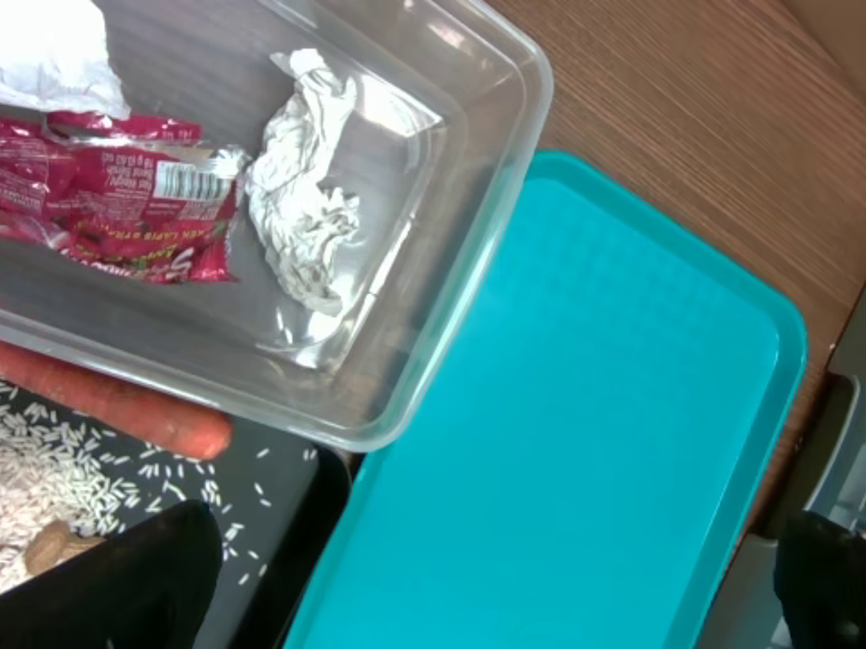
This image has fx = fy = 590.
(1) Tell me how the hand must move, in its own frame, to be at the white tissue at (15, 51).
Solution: Left 19.5 cm, up 6.9 cm, forward 18.8 cm
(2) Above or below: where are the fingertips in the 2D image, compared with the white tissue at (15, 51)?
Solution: Below
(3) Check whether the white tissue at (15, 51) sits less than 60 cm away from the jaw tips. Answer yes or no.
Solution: Yes
